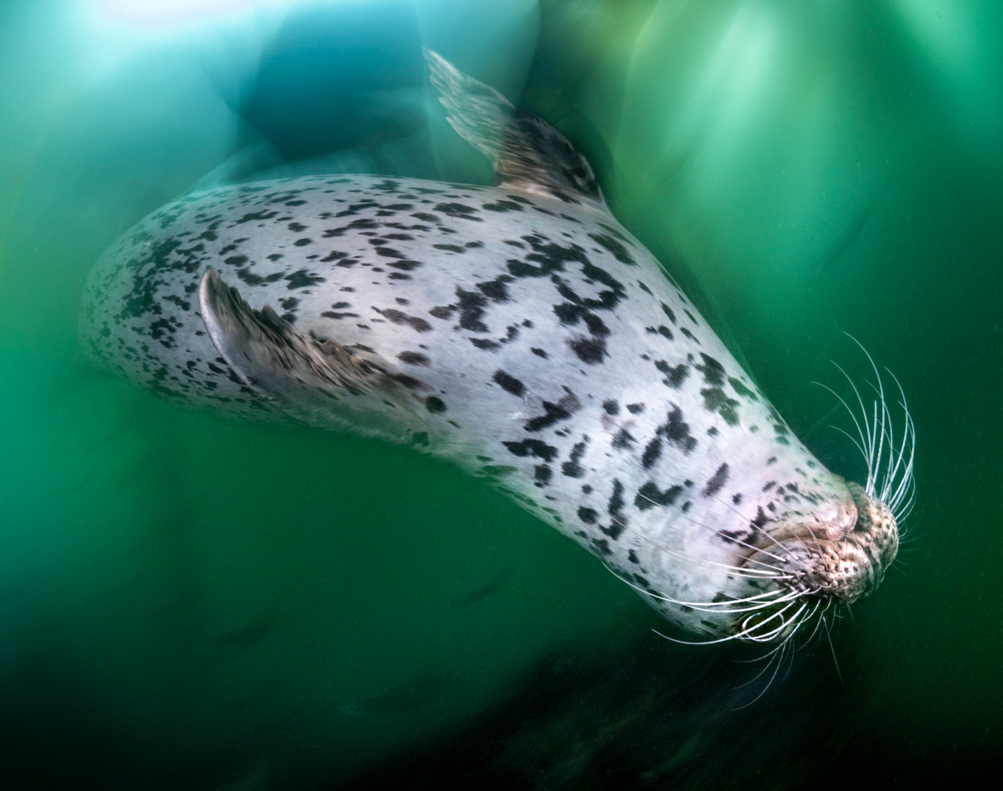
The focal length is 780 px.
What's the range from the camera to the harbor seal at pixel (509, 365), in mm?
941
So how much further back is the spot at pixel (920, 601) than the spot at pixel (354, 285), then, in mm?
276
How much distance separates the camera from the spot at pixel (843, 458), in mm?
1216
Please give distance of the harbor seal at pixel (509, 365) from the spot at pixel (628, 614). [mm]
474
